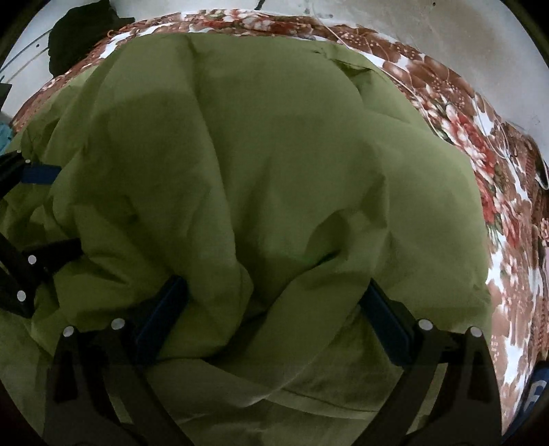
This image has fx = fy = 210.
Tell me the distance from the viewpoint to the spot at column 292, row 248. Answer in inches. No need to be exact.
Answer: 4 inches
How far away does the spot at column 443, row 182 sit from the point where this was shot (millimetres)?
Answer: 138 millimetres
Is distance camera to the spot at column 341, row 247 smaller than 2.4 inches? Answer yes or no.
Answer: No
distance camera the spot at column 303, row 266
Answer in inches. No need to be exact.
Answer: 4 inches
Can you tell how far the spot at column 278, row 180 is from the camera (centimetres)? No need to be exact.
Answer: 10 centimetres
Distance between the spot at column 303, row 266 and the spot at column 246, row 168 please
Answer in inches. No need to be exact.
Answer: 2 inches
